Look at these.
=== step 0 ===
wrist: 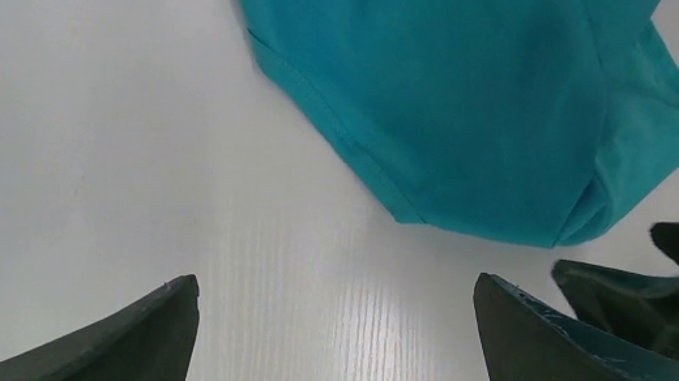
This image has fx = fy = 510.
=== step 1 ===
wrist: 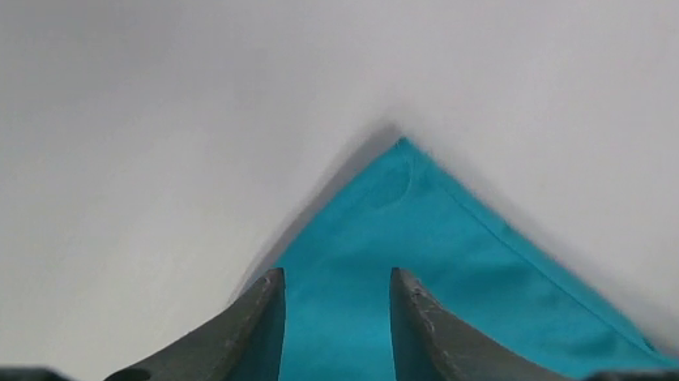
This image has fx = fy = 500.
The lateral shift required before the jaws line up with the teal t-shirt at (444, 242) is 2 inches right.
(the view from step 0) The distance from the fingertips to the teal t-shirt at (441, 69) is 8 inches.
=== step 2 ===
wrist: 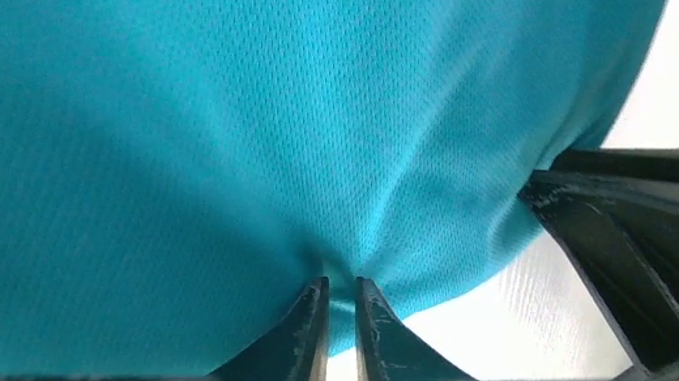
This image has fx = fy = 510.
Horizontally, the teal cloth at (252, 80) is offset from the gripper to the left.
